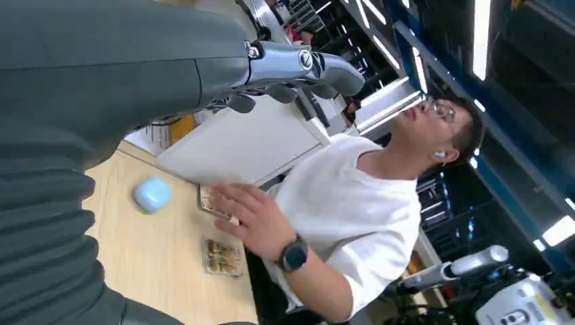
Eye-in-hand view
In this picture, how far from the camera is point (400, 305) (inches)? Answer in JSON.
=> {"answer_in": 71.8}
